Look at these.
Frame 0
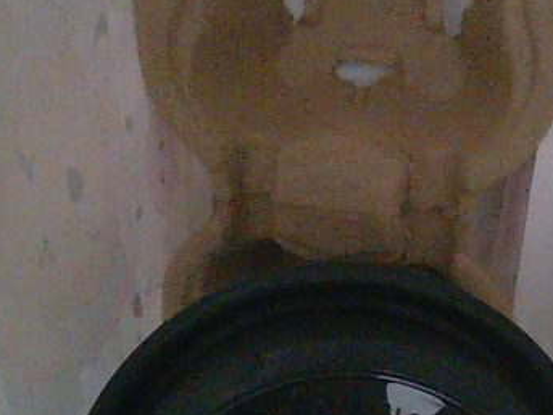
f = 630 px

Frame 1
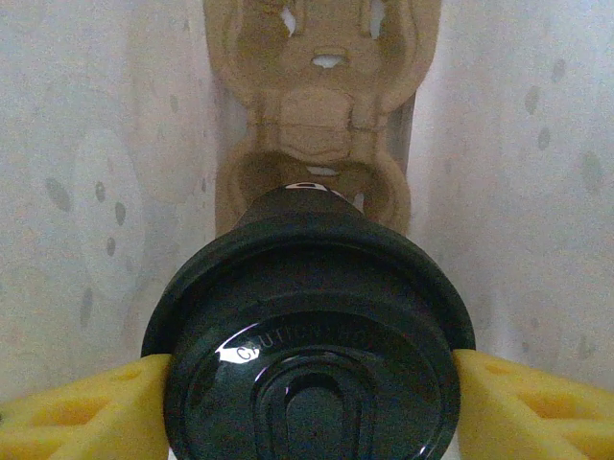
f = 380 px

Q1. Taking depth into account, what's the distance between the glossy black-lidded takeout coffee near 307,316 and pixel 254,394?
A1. 20 mm

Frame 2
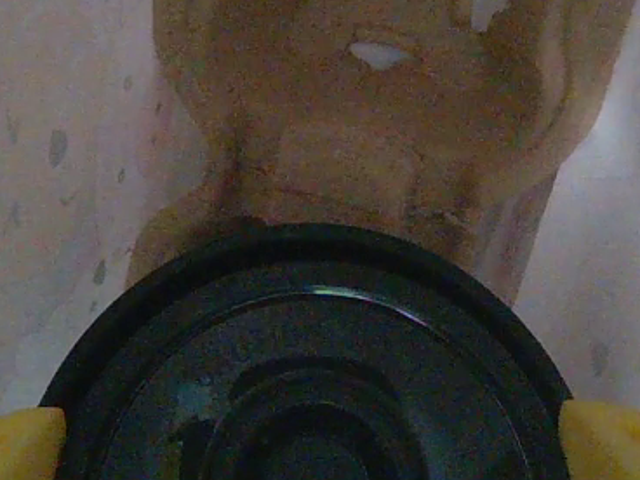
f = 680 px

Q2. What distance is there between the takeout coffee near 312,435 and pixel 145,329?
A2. 26 mm

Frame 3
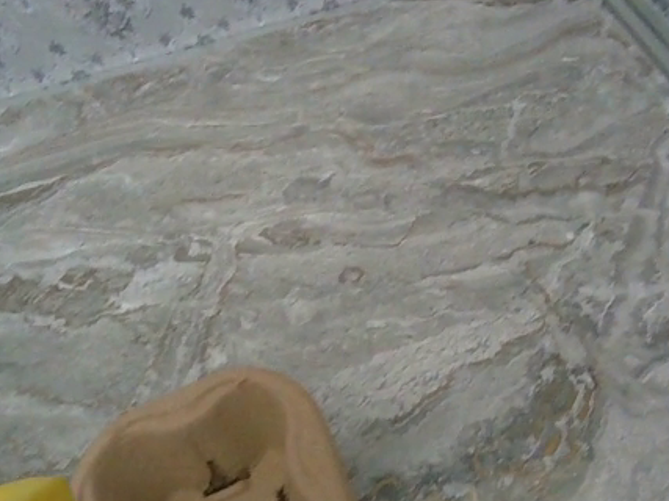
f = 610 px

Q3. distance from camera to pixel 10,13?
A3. 514 mm

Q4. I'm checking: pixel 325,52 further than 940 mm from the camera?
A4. no

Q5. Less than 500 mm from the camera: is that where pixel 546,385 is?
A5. yes

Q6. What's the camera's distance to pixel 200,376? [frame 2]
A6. 90 mm

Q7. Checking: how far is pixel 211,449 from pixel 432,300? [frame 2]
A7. 35 mm

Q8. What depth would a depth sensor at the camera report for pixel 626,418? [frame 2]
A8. 87 mm

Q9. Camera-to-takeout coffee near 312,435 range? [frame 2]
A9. 90 mm

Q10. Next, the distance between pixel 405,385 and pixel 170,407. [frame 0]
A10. 30 mm

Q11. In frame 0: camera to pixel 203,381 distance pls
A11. 79 mm

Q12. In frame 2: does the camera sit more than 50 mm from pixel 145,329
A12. yes

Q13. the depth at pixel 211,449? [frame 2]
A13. 88 mm

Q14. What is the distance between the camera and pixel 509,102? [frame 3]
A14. 410 mm

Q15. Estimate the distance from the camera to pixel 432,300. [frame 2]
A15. 93 mm

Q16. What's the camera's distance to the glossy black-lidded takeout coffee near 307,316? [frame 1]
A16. 73 mm

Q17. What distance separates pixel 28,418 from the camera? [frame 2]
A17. 88 mm

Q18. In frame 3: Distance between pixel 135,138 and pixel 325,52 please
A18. 160 mm

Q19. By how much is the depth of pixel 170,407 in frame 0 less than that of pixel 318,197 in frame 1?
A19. 47 mm

